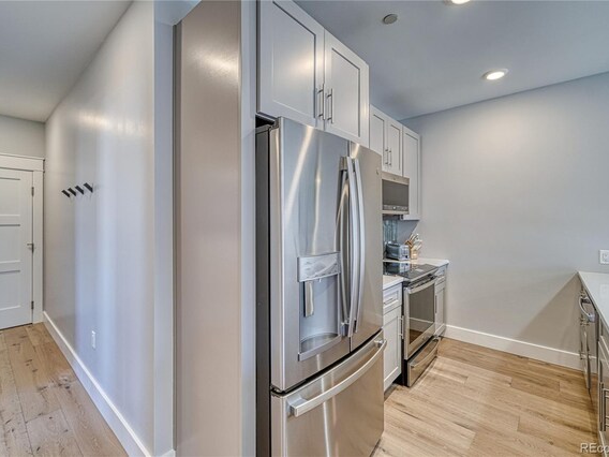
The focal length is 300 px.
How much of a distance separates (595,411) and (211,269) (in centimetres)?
278

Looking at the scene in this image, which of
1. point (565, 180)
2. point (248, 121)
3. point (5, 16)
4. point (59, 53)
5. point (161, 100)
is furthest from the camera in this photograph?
point (565, 180)

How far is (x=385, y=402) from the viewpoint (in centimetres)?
224

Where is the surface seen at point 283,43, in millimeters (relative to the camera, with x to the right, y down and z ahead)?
(-97, -857, 1377)

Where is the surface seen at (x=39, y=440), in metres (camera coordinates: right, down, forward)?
(-1.67, 1.34, 1.89)

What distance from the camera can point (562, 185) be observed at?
2.76 metres

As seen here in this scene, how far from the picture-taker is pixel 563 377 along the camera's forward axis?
257 cm

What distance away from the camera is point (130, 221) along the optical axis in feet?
5.57

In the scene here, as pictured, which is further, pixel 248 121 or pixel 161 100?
pixel 161 100

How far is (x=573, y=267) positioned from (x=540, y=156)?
1082 mm

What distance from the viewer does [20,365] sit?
284 cm

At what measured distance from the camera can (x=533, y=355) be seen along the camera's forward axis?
114 inches

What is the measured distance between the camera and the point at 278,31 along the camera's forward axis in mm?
1351

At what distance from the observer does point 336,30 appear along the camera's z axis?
2.02 m

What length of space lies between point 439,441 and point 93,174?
2.95m

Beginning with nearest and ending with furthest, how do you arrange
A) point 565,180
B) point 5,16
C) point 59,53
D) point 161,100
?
point 161,100 < point 5,16 < point 59,53 < point 565,180

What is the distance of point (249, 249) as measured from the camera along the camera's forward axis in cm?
124

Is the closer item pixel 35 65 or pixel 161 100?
pixel 161 100

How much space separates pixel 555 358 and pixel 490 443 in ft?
5.14

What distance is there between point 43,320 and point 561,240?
6.07 metres

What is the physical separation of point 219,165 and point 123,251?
0.92m

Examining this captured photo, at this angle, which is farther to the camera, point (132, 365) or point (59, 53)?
point (59, 53)

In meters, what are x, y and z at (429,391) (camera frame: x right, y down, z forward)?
(1.00, 1.30, 2.38)
